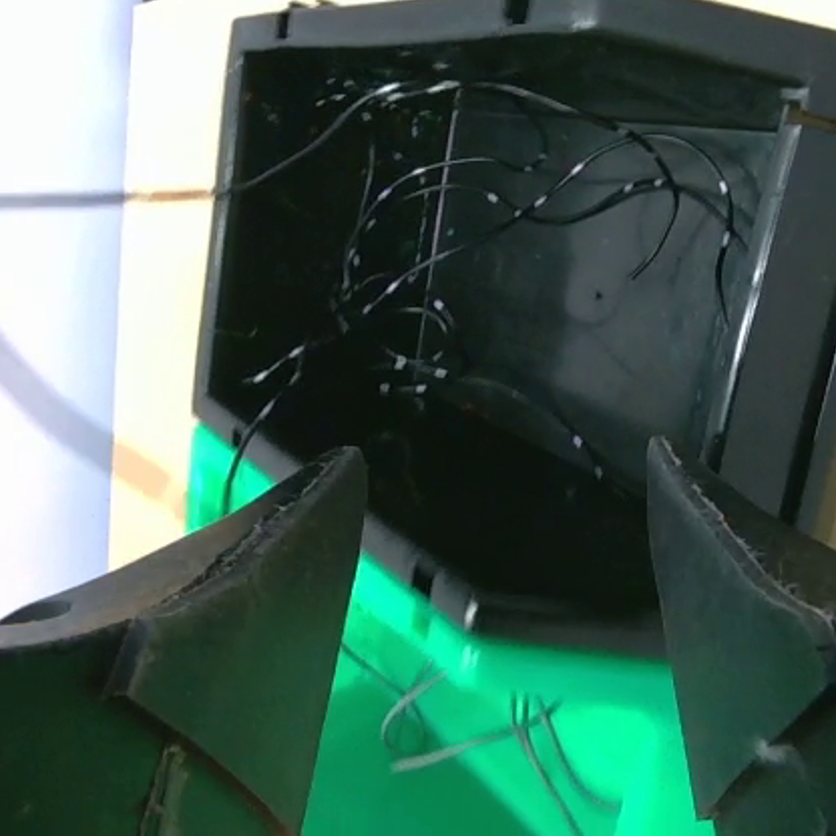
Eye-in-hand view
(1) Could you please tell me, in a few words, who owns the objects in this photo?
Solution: The photo can't show that.
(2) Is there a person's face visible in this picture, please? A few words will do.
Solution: No, there isn't.
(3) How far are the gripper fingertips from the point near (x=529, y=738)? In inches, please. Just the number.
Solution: 5.3
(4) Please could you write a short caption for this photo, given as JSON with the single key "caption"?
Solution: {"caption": "Two dark gripper fingers in front of a black container with thin black cables"}
